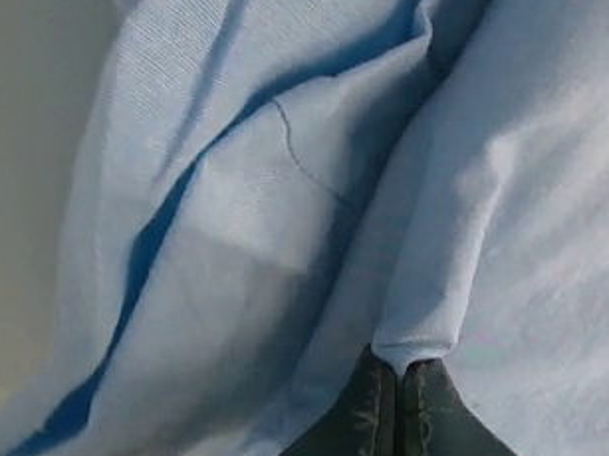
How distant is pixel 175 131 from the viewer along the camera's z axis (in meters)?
0.12

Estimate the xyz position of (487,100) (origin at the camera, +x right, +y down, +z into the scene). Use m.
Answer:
(0.032, -0.023, 0.138)

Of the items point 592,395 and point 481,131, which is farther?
point 592,395

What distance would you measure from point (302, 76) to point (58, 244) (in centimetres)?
4.6

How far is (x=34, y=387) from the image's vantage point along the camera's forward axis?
0.12 meters

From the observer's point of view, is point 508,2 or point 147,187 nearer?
point 147,187

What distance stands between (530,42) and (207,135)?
6.1 centimetres

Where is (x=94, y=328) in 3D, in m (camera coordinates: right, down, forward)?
(-0.031, 0.015, 0.122)

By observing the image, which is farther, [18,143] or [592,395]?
[592,395]

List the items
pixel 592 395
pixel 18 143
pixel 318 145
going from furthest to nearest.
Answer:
pixel 592 395, pixel 318 145, pixel 18 143

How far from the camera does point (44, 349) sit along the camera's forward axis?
12.8 cm

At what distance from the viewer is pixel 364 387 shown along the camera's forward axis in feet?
0.38

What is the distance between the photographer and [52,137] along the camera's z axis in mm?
115

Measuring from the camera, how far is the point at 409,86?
0.14 m

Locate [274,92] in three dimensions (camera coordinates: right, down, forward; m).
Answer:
(-0.005, -0.022, 0.128)

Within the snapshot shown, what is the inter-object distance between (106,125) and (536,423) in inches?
4.72

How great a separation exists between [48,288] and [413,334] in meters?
0.06

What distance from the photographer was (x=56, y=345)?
0.403 ft

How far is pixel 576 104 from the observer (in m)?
0.14

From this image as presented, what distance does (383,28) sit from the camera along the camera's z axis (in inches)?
5.34

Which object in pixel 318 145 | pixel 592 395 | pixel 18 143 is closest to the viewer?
pixel 18 143

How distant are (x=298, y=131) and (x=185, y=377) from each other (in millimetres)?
45
